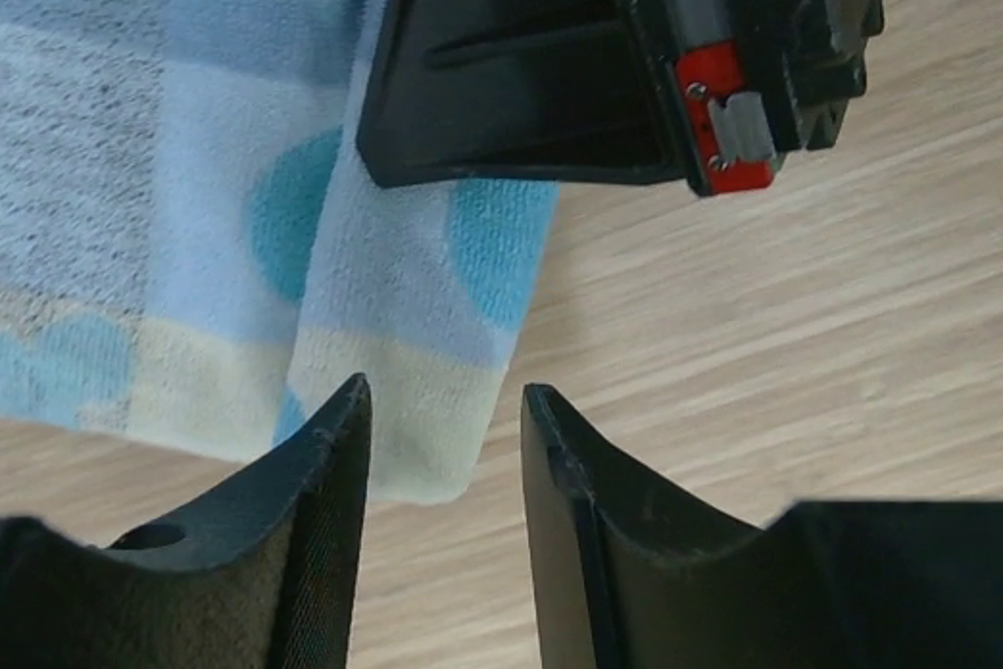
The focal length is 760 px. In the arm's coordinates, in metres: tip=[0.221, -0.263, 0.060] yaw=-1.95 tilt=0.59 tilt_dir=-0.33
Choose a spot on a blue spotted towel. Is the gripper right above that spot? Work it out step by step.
Blue spotted towel: at (123, 229)
Spot straight below the gripper: (457, 354)
Gap right in the picture: about -0.077 m
Gap up in the picture: about 0.028 m
Picture right, in the arm's axes = (cos(yaw), sin(yaw)) = (cos(-1.95), sin(-1.95)) = (-0.370, -0.929)
Picture up, in the arm's axes = (-sin(yaw), cos(yaw)) = (0.929, -0.370)
Move = gap right * picture right + gap up * picture up = -0.077 * (-0.370, -0.929) + 0.028 * (0.929, -0.370) = (0.055, 0.061) m
New position = tip + move = (0.221, -0.263) + (0.055, 0.061) = (0.276, -0.202) m
Distance to move = sqrt(0.055^2 + 0.061^2) = 0.082 m
Lined up (within 0.02 m)? 0.082 >= 0.02, so no
